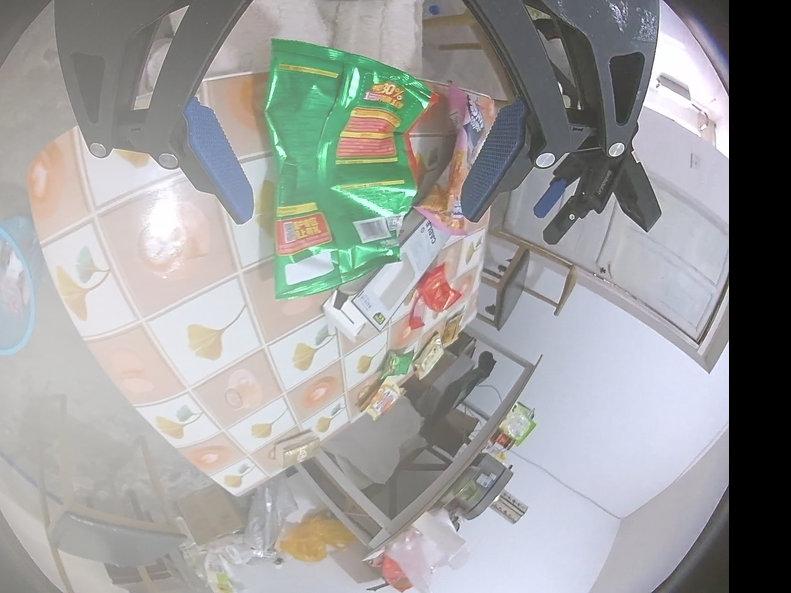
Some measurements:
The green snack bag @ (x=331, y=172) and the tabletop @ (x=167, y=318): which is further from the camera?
green snack bag
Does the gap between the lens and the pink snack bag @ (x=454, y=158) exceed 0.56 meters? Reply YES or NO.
NO
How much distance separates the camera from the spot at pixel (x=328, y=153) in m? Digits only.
0.233
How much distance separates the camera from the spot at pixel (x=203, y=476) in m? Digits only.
0.954
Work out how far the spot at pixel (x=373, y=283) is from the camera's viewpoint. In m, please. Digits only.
0.328
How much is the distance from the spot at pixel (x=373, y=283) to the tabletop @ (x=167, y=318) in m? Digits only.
0.224
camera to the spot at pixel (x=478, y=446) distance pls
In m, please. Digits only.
0.850
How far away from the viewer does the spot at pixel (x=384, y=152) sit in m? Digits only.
0.260
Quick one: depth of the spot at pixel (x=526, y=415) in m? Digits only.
1.116
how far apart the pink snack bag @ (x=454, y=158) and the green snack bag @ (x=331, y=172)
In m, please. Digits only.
0.147
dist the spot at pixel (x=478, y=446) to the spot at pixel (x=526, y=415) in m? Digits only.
0.489
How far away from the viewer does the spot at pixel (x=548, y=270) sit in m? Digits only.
1.526
